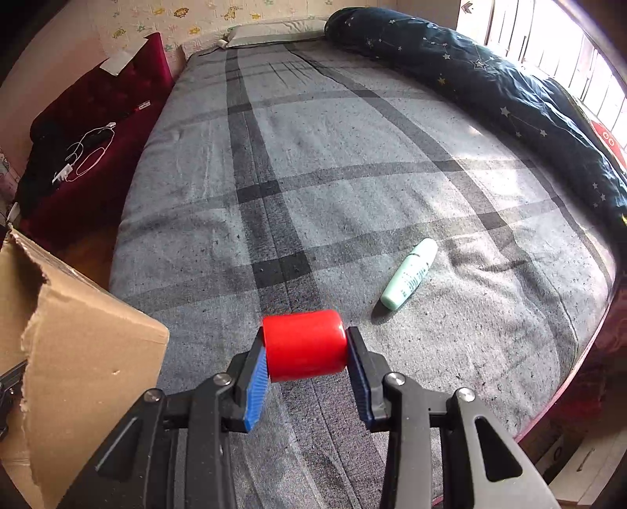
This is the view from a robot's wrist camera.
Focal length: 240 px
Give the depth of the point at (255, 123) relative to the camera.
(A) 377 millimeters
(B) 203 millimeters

(A)

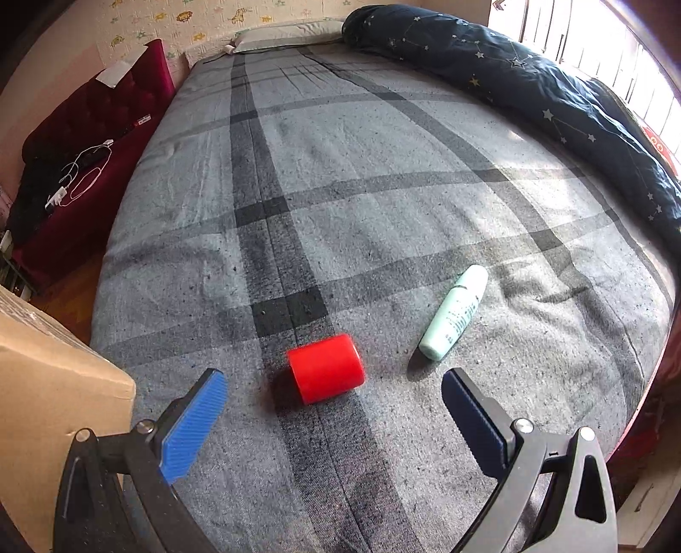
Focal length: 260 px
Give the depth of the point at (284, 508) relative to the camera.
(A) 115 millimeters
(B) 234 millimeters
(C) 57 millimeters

(A)

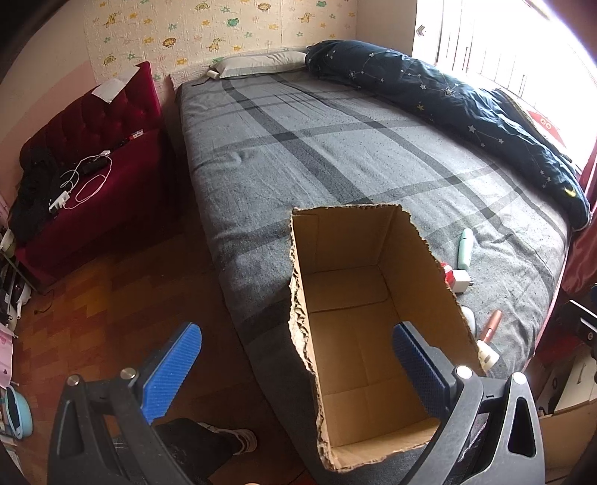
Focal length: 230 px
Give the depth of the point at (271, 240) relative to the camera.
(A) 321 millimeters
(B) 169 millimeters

(A)

